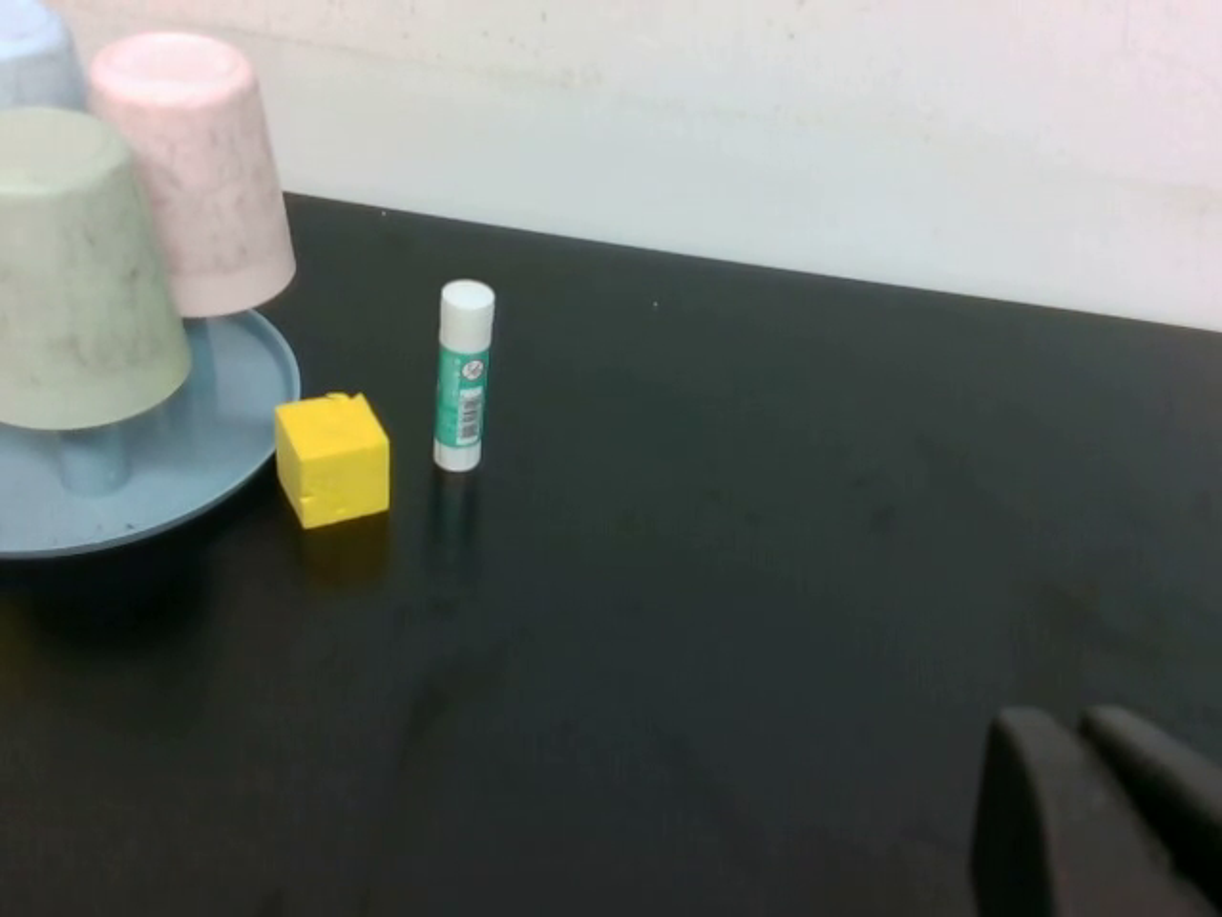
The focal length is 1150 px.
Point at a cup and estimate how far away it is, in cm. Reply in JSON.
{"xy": [77, 268], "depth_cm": 28.5}
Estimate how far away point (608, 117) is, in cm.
51.4
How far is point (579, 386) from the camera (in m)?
0.461
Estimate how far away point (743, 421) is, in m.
0.460
